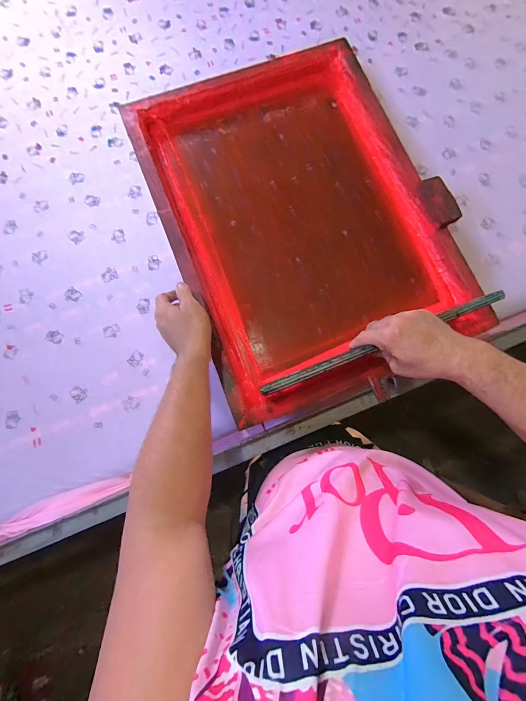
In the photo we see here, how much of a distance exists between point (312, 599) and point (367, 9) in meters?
1.20

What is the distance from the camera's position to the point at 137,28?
0.71 metres

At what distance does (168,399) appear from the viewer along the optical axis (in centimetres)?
39.8

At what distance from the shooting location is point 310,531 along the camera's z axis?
0.928 ft

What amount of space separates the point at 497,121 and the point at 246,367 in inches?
33.05

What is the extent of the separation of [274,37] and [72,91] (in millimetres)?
508

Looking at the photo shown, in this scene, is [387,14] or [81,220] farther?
[387,14]

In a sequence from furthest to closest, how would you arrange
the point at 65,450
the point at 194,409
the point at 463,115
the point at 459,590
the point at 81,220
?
the point at 463,115, the point at 81,220, the point at 65,450, the point at 194,409, the point at 459,590

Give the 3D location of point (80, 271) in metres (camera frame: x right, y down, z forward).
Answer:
(-0.377, -0.163, 0.597)

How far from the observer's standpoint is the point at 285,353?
572mm

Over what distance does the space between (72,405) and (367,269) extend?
650 millimetres

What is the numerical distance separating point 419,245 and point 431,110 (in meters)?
0.37

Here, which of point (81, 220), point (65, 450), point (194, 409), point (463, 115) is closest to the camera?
point (194, 409)

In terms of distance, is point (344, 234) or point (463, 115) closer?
point (344, 234)

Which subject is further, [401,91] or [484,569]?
[401,91]

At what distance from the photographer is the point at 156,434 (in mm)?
357

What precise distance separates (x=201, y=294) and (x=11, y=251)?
0.44 metres

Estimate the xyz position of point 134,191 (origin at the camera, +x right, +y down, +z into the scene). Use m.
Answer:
(-0.281, -0.347, 0.630)

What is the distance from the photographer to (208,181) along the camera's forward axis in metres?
0.65

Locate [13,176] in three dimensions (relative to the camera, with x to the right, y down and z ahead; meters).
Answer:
(-0.554, -0.385, 0.641)

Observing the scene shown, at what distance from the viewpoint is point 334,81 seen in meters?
0.66

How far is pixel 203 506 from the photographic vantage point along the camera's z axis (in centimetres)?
35.5

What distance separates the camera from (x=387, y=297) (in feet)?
1.99
